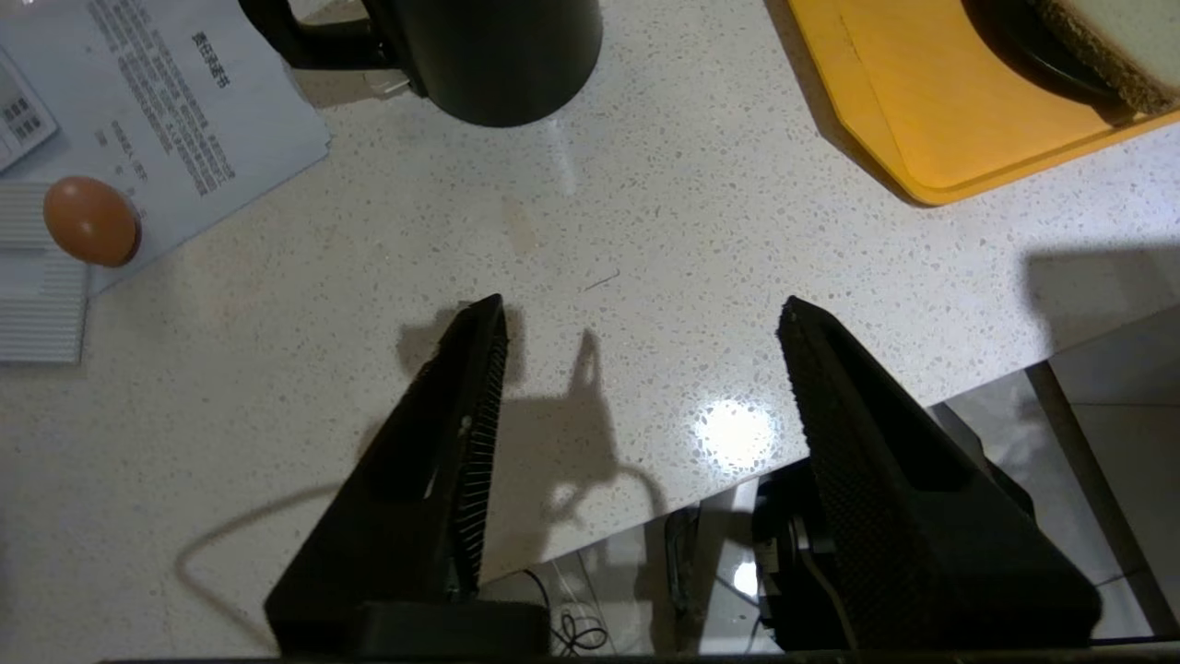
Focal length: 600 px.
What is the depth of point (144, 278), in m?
0.41
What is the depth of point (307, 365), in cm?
39.5
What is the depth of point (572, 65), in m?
0.38
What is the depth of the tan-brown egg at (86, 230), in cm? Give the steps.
Physical size ≈ 5.1 cm
Edge pixels: (74, 256), (109, 185)
Apparent size = √((109 − 74)² + (256 − 185)²) = 79 px
Depth = focal length × physical size / apparent size = 600 × 5.1 / 79 = 38.7 cm
